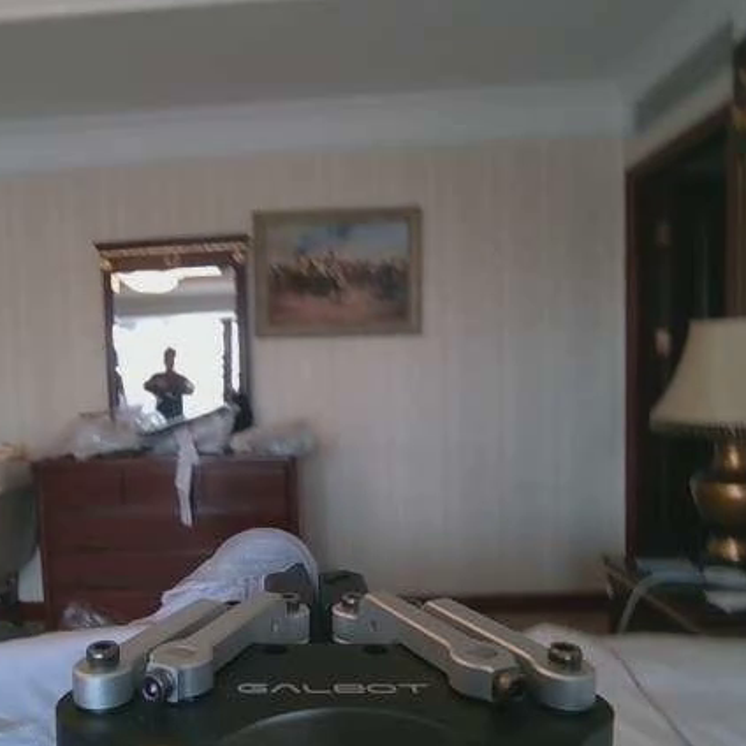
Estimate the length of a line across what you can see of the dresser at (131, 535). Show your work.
Real span ≈ 116.6 cm
Edges: (39, 545), (298, 519)
Span in the image = √((298 - 39)² + (545 - 519)²) = 260 px
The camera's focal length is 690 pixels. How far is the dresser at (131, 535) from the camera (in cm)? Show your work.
Distance = focal length × real span / span in the image = 690 × 116.6 / 260 = 309.4 cm
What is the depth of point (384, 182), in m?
3.33
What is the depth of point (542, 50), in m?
2.87
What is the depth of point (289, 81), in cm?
305.8
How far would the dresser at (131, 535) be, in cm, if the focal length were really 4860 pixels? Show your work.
Distance = focal length × real span / span in the image = 4860 × 116.6 / 260 = 2179.5 cm
